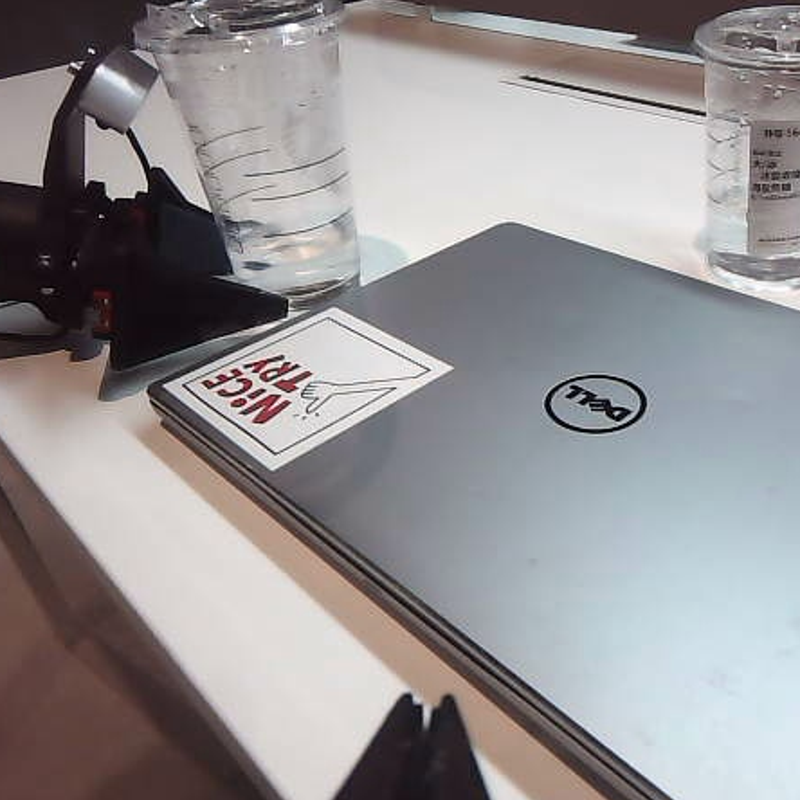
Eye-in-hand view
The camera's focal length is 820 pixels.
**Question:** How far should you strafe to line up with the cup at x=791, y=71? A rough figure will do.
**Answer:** Right: 126 mm.

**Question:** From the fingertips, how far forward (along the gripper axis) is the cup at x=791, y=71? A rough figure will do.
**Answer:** 325 mm.

